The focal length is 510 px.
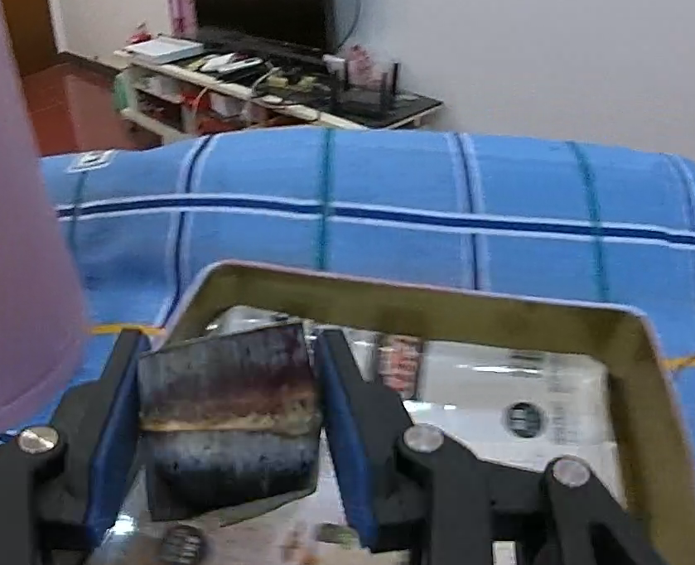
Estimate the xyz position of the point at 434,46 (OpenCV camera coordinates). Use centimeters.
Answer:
(29.7, -70.7, 143.6)

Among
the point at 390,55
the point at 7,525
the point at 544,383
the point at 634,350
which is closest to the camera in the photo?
the point at 7,525

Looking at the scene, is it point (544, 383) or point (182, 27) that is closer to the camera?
point (544, 383)

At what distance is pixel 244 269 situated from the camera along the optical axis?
0.217m

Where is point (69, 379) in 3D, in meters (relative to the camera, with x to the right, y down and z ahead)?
(-0.128, 0.050, 0.211)

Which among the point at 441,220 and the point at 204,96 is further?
the point at 204,96

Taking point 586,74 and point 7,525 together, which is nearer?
point 7,525

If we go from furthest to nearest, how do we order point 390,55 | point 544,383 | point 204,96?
1. point 204,96
2. point 390,55
3. point 544,383

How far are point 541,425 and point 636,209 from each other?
0.148 m

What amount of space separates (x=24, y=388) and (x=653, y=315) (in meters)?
0.326

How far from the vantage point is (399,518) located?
74 mm

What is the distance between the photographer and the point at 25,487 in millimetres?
60

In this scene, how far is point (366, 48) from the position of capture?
5.263ft

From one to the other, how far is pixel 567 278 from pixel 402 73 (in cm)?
147.2

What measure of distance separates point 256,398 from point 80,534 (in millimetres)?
42

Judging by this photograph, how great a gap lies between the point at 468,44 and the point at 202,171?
1334 millimetres

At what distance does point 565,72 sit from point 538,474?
1.390m

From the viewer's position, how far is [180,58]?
6.082 ft

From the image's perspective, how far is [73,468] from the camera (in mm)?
70

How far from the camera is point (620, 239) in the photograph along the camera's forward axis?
26.6cm

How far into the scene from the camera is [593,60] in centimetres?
113.9

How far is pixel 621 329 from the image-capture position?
0.684 feet

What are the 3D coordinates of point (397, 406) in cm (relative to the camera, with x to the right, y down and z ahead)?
(1.0, 2.4, 9.7)
